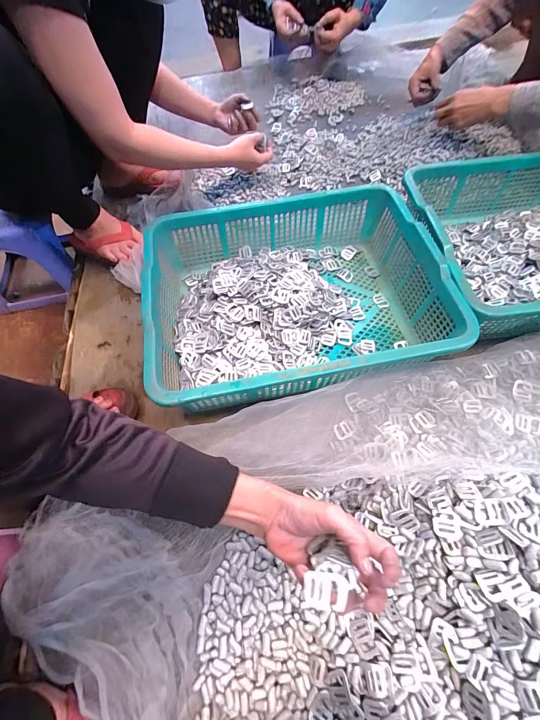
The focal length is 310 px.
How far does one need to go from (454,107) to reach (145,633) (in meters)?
1.141

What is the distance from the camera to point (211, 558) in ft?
1.312

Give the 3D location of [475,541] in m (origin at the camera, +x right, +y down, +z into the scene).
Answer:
(0.223, 0.197, 0.338)

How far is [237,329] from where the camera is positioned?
53.6 cm

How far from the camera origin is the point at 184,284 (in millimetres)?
655

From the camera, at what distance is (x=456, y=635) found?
323mm

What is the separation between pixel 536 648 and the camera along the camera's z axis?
28.8 centimetres

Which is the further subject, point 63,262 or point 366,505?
point 63,262

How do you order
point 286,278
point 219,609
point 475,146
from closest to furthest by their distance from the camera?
point 219,609 → point 286,278 → point 475,146

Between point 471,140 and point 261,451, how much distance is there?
96.3 centimetres

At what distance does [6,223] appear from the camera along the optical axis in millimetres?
690

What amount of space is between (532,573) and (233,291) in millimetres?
523

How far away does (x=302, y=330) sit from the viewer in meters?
0.563

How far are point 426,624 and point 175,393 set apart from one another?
1.288 feet

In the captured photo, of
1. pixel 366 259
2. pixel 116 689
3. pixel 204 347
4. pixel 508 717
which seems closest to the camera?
pixel 508 717

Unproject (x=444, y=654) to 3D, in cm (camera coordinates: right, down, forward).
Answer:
(18.3, 31.0, 32.8)

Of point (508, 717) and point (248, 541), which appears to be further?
point (248, 541)

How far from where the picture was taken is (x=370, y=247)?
709 millimetres

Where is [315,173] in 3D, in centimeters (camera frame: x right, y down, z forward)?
(12.4, -50.9, 85.0)

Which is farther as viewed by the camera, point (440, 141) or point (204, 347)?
point (440, 141)

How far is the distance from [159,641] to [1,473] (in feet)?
0.865

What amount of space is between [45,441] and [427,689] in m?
0.437

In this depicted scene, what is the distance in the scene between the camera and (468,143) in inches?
31.78
